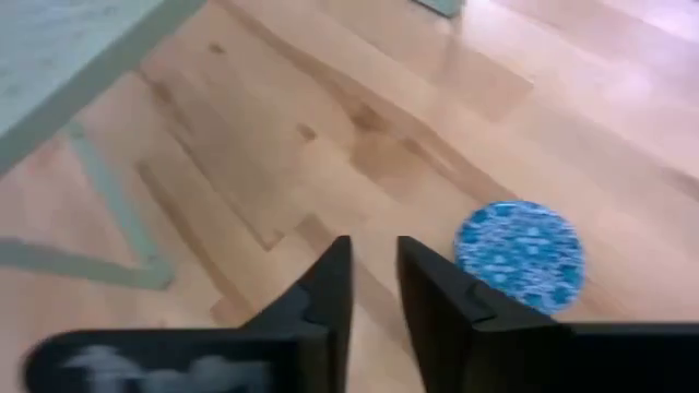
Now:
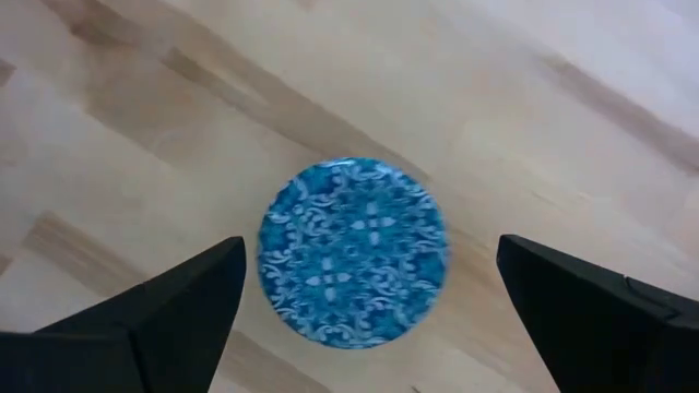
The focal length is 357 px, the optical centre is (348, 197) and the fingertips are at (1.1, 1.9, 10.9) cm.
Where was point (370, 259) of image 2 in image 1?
[528, 262]
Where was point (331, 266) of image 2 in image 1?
[501, 261]
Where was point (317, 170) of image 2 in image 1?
[500, 203]
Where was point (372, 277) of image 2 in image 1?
[529, 273]
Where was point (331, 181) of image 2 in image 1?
[508, 210]
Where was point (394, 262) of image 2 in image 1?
[545, 267]
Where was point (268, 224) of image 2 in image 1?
[465, 228]
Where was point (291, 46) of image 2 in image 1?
[480, 143]
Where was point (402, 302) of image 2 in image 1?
[549, 293]
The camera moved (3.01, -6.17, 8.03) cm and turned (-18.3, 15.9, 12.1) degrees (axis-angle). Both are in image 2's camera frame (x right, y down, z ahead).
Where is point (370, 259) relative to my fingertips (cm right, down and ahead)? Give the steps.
In image 1: (528, 262)
Lens distortion: small
Without the rotation = (528, 262) rotated by (18.3, -15.9, -12.1) degrees = (414, 120)
Disparity in y = 120 - 259 = -139 px
Pixels from centre = 120 - 197 = -77 px
Depth = (focal length * move down - pixels from centre * move ahead) / disparity = (357 * (-6.17) - (-77) * 8.03) / (-139) = (-2202.69 - (-618.31)) / (-139) = -1584.38 / (-139) = 11.4 cm
Right of the camera = (x - centre x) * depth / focal length = (370 - 348) * 11.4 / 357 = 0.7 cm
Down from the camera = (y - centre y) * depth / focal length = (259 - 197) * 11.4 / 357 = 2.0 cm
From the fingertips = (right, down, depth) - fingertips = (0.7, 2.0, 11.4) - (1.1, 1.9, 10.9) = (-0.4, 0.1, 0.5) cm
Between the fingers? yes
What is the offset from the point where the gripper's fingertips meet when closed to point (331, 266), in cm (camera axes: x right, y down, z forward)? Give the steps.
In image 1: (501, 261)
Lens distortion: small
Without the rotation = (501, 261) rotated by (18.3, -15.9, -12.1) degrees = (392, 124)
Disparity in y = 124 - 266 = -142 px
Pixels from centre = 124 - 197 = -73 px
Depth = (focal length * move down - pixels from centre * move ahead) / disparity = (357 * (-6.17) - (-73) * 8.03) / (-142) = (-2202.69 - (-586.19)) / (-142) = -1616.5 / (-142) = 11.4 cm
Right of the camera = (x - centre x) * depth / focal length = (331 - 348) * 11.4 / 357 = -0.5 cm
Down from the camera = (y - centre y) * depth / focal length = (266 - 197) * 11.4 / 357 = 2.2 cm
From the fingertips = (right, down, depth) - fingertips = (-0.5, 2.2, 11.4) - (1.1, 1.9, 10.9) = (-1.6, 0.3, 0.5) cm
Between the fingers? yes
